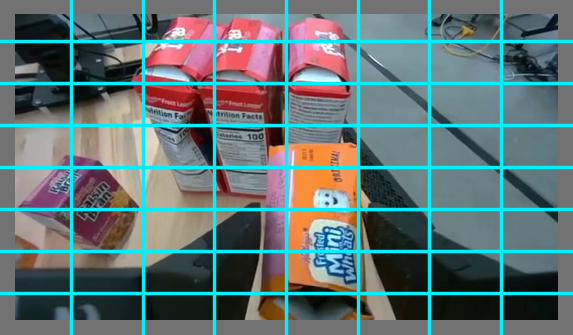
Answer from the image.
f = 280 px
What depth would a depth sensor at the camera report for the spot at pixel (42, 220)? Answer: From the viewpoint of this photo, the spot at pixel (42, 220) is 27.7 cm away.
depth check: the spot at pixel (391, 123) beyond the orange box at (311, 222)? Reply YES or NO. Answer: YES.
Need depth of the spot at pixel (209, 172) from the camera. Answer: The distance from the camera to the spot at pixel (209, 172) comes out to 22.0 cm.
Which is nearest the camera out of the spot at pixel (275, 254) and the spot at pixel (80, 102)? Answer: Measured from the camera, the closer of the spot at pixel (275, 254) and the spot at pixel (80, 102) is the spot at pixel (275, 254).
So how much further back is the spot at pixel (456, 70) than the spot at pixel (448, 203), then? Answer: Relative to the camera, the spot at pixel (456, 70) is deeper than the spot at pixel (448, 203) by 78.1 cm.
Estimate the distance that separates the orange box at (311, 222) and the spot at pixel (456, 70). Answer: Straight-line distance, the orange box at (311, 222) to the spot at pixel (456, 70): 259.4 cm.
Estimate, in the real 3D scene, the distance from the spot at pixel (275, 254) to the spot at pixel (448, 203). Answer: The actual distance between the spot at pixel (275, 254) and the spot at pixel (448, 203) is close to 154.4 cm.
